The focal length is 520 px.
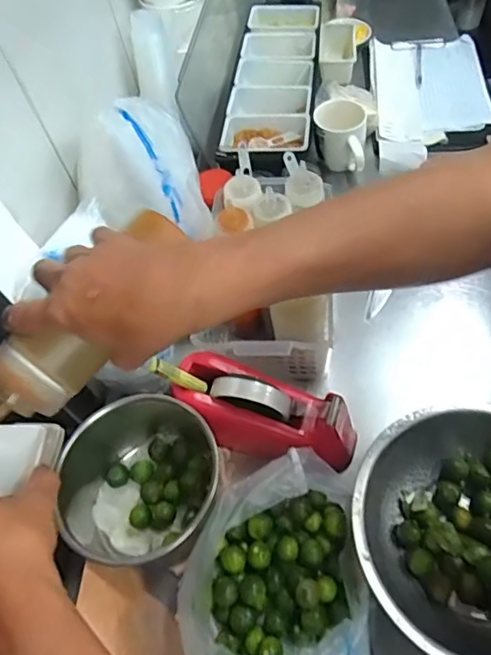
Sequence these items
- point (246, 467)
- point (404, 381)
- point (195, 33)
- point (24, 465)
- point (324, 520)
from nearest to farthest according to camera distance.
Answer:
point (24, 465), point (324, 520), point (246, 467), point (404, 381), point (195, 33)

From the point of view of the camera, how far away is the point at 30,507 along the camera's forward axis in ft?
1.375

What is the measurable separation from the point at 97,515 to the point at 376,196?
478 mm

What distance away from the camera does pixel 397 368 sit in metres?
0.707

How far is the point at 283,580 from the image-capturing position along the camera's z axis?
53.8 cm

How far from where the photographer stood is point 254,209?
639 mm

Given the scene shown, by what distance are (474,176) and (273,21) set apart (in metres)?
0.864

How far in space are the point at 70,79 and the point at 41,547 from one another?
24.58 inches

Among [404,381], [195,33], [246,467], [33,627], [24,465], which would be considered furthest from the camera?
[195,33]

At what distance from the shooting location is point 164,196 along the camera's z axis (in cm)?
56.9

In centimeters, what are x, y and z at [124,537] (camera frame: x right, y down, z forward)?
(-12.6, 21.9, 60.0)

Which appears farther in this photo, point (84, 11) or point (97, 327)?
point (84, 11)

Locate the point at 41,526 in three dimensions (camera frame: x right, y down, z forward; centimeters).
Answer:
(-14.4, 13.9, 40.8)

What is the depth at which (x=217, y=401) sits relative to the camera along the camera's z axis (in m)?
0.578

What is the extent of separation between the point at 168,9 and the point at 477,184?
2.272 feet

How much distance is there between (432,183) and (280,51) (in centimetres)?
77.6

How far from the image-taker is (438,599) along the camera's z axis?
50.3 cm

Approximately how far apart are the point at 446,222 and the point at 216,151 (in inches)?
21.61

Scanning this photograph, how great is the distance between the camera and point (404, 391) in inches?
27.97

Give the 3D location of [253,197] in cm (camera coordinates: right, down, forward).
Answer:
(1.2, -16.9, 64.7)

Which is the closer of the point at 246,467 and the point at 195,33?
the point at 246,467

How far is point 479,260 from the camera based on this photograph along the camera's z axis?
1.132 feet

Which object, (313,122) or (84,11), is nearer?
(84,11)
